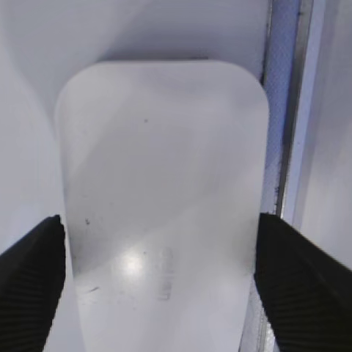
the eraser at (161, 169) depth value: 0.111 m
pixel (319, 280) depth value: 0.081 m
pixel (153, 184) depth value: 0.112 m
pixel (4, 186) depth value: 0.149 m
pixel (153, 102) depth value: 0.105 m
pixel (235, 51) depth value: 0.130 m
